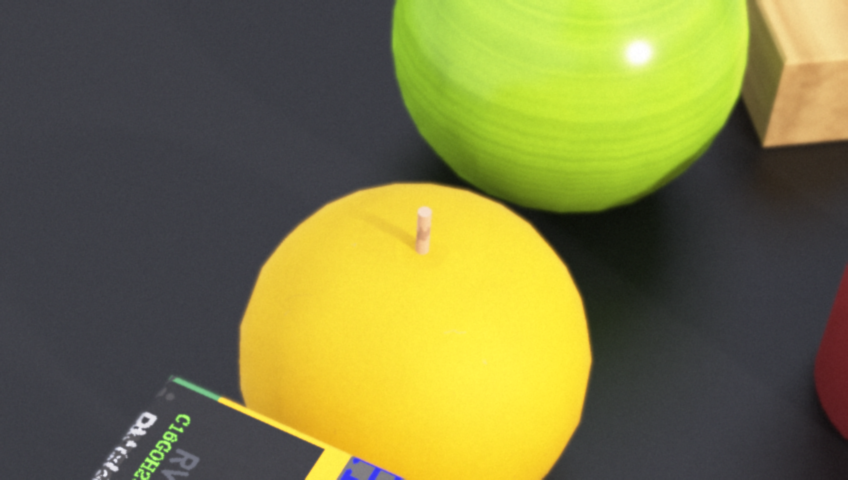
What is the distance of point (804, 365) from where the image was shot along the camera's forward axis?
405 mm

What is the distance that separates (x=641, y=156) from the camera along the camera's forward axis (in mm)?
393

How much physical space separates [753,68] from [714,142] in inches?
0.80

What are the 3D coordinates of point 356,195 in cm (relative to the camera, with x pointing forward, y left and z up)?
(35.7, 1.3, 0.9)

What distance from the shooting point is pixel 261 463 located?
295mm

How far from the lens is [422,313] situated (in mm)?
330

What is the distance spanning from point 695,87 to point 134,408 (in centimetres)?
13.6

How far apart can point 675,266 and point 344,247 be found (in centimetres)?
11.0

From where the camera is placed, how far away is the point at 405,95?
1.356 feet

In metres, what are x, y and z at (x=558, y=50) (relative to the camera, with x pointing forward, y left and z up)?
(0.379, -0.028, 0.039)

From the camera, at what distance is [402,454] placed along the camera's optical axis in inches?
13.01

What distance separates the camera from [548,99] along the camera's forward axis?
15.05 inches

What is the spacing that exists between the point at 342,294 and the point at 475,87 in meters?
0.073

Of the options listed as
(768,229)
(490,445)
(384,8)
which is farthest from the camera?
(384,8)

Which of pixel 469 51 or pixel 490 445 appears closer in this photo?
pixel 490 445

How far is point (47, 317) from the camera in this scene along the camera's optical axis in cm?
40.4

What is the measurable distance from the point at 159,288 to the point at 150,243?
1.4 centimetres

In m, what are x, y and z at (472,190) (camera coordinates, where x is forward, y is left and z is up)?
(0.435, -0.011, 0.012)

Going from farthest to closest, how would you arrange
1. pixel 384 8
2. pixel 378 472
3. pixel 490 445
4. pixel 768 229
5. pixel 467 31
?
pixel 384 8, pixel 768 229, pixel 467 31, pixel 490 445, pixel 378 472

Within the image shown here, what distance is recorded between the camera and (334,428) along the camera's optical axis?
0.332 meters

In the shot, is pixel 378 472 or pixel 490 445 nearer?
pixel 378 472

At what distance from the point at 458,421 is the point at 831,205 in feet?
0.481

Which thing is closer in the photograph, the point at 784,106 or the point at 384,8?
the point at 784,106
